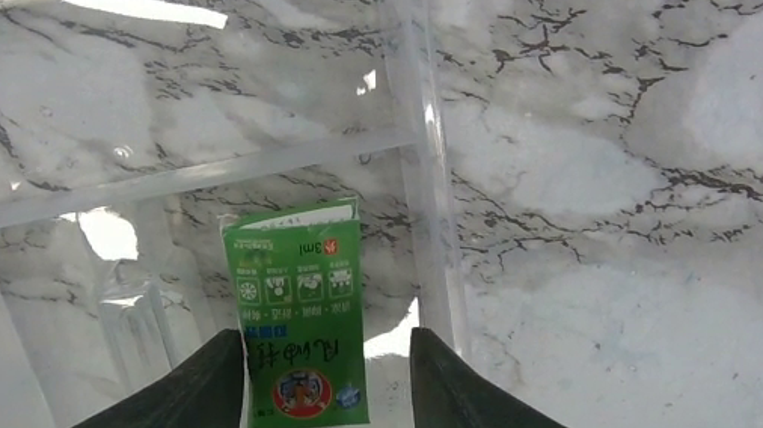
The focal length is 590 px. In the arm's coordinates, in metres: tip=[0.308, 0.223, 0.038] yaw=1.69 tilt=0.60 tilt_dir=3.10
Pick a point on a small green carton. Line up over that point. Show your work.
Small green carton: pixel (297, 291)
Where the gripper would land: (325, 341)
Gap right in the picture ~ -0.006 m
Gap up in the picture ~ 0.014 m
Picture right, in the arm's axes = (cos(yaw), sin(yaw)) = (cos(1.69), sin(1.69)) = (-0.119, 0.993)
Picture up, in the arm's axes = (-sin(yaw), cos(yaw)) = (-0.993, -0.119)
Move = gap right * picture right + gap up * picture up = -0.006 * (-0.119, 0.993) + 0.014 * (-0.993, -0.119) = (-0.013, -0.008) m
Target = tip + move = (0.308, 0.223) + (-0.013, -0.008) = (0.295, 0.215) m
Distance to move = sqrt((-0.013)**2 + (-0.008)**2) = 0.015 m
Lined up before moving (within 0.02 m)? 0.015 < 0.02, so yes
